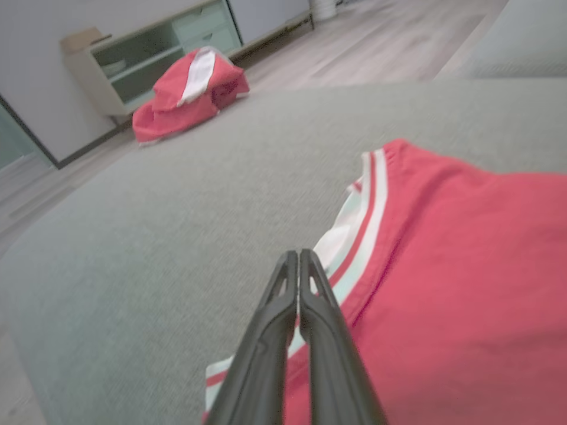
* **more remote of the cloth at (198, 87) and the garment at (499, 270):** the cloth
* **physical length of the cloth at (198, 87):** 19.0cm
